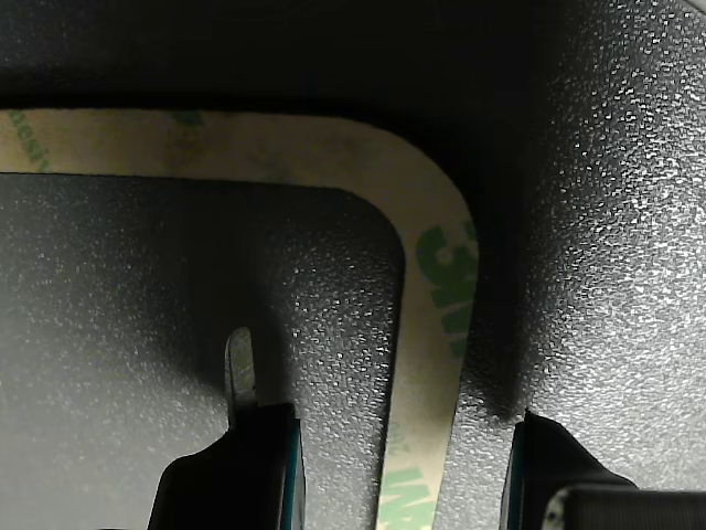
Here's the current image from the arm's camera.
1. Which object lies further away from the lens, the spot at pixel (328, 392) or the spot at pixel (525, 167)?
the spot at pixel (328, 392)
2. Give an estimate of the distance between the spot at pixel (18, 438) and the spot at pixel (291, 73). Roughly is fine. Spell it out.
ninety-seven millimetres
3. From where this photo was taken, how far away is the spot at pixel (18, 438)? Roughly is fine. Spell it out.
one hundred forty-one millimetres
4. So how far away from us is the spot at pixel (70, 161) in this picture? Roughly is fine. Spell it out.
one hundred seven millimetres
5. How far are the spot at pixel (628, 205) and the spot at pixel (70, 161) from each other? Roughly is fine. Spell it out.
eighty-five millimetres
